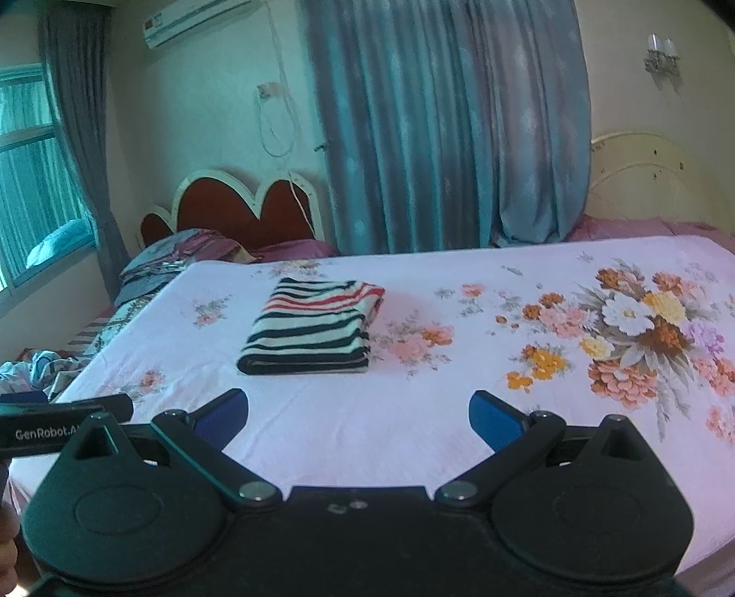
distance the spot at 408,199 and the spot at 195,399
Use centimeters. I get 158.5 cm.
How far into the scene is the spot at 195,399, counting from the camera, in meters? Roughly 0.501 m from the viewpoint.
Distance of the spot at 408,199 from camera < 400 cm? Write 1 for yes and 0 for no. 1
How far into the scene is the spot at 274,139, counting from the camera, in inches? 69.6 in, roughly.
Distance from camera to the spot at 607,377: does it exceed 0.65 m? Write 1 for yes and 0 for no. 0
